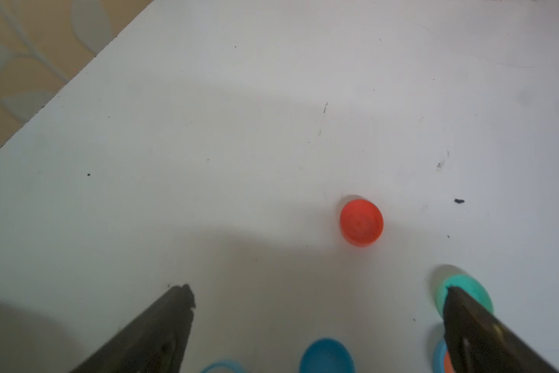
- the red cap at (362, 222) depth from viewpoint: 0.16 m
- the red cap at (362, 222) lateral side: right
